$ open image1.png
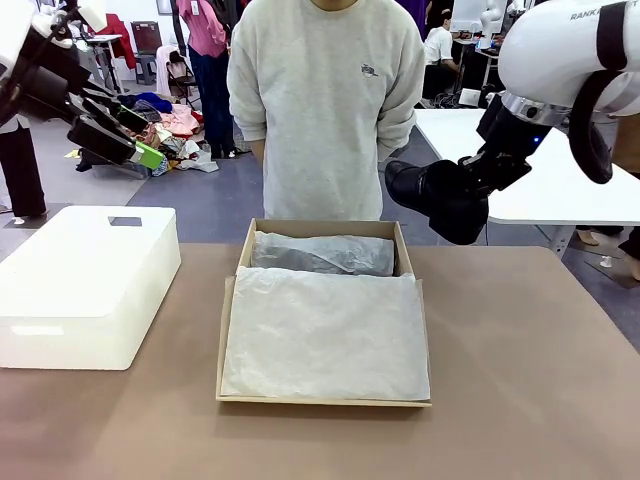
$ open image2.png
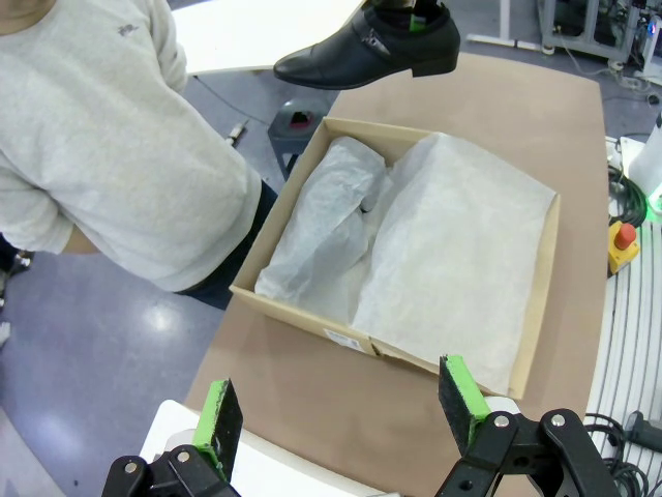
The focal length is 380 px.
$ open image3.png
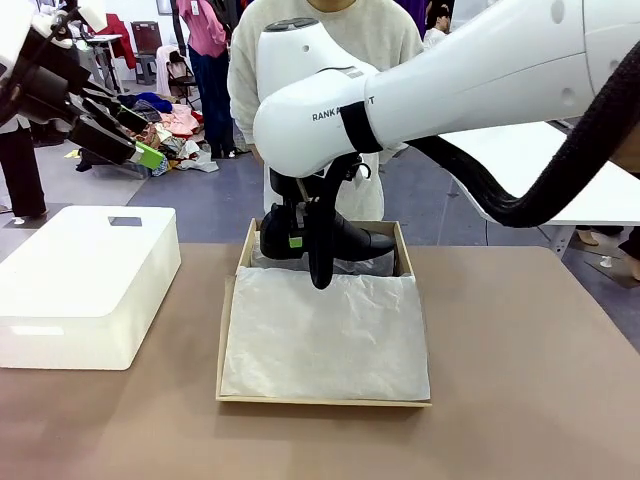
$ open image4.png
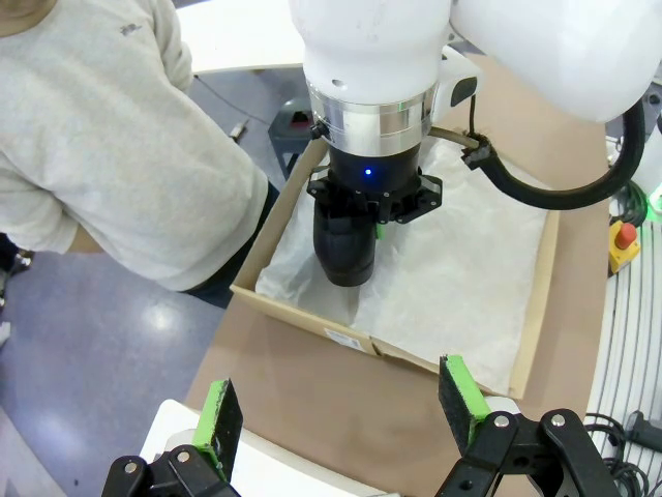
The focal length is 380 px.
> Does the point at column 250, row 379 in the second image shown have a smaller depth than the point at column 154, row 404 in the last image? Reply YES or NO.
YES
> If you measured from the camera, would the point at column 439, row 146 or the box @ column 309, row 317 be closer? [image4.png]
box @ column 309, row 317
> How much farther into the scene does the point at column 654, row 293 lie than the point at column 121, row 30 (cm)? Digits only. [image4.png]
12.7
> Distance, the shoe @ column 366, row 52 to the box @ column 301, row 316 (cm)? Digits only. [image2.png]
35.4
